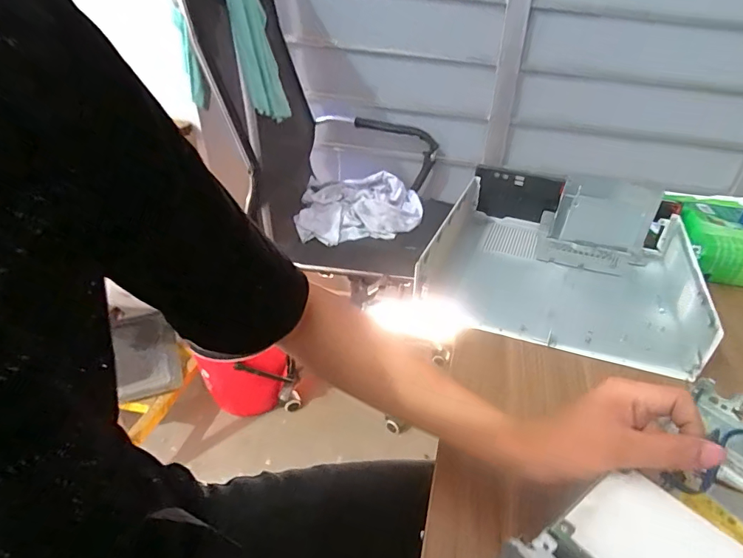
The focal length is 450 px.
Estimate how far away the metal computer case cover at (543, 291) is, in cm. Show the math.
Opposite edges: (421, 255), (724, 333)
Real size ~ 44.0 cm
Size in pixels = sqrt((724 - 421)**2 + (333 - 255)**2) = 313 px
Distance = focal length * real size / size in pixels = 450 * 44.0 / 313 = 63.3 cm
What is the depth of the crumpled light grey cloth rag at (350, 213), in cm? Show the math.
Opposite edges: (293, 219), (420, 200)
Real size ~ 34.2 cm
Size in pixels = sqrt((420 - 293)**2 + (219 - 200)**2) = 128 px
Distance = focal length * real size / size in pixels = 450 * 34.2 / 128 = 120.2 cm
